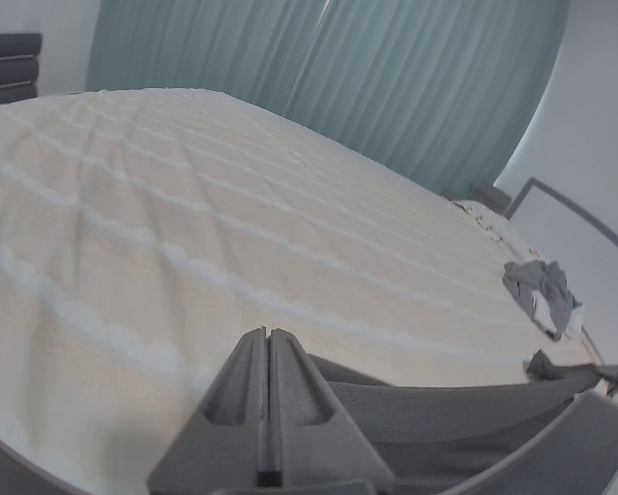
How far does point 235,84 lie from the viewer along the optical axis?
1.160 metres

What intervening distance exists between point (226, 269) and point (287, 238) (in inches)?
3.60

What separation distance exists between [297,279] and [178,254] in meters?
0.107

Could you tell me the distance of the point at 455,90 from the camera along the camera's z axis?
3.795 ft

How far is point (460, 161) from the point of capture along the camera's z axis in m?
1.454

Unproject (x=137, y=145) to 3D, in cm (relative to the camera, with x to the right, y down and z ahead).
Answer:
(-23.9, -14.1, 25.1)

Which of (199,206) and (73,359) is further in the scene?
(199,206)

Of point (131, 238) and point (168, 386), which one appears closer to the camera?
point (168, 386)

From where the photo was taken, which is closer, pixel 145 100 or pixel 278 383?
pixel 278 383

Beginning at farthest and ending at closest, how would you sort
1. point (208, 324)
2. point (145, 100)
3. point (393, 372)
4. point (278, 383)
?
1. point (145, 100)
2. point (393, 372)
3. point (208, 324)
4. point (278, 383)

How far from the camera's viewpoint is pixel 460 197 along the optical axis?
162.8 cm

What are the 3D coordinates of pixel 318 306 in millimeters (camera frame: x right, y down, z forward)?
(9, 52, 204)

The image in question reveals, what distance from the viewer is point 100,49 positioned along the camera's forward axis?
2.892 ft

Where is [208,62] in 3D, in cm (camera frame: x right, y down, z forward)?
(-58.8, -114.0, 107.0)

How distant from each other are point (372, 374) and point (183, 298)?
0.153 meters

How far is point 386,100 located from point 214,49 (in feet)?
3.641

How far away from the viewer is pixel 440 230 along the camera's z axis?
2.128ft

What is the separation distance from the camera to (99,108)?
273 mm

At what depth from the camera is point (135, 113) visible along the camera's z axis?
0.324 m

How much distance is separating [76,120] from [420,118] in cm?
163.6

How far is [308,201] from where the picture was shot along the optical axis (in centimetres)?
36.4

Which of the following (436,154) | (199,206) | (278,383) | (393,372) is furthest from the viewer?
(436,154)

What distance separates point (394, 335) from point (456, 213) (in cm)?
115.3
